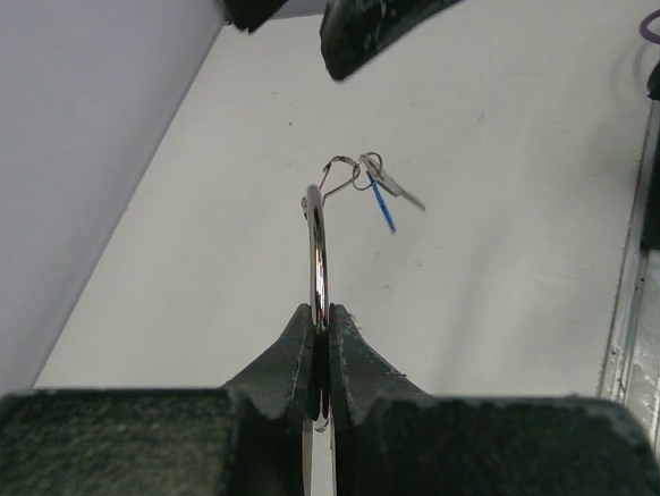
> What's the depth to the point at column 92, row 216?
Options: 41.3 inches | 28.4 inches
28.4 inches
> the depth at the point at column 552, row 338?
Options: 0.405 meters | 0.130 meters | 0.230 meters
0.405 meters
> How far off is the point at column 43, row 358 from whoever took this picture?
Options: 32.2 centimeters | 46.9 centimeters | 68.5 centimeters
68.5 centimeters
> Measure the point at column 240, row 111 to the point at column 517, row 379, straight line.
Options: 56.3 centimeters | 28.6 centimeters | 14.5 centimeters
56.3 centimeters
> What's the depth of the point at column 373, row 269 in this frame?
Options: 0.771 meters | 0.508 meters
0.508 meters
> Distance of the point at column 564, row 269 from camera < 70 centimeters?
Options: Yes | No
Yes
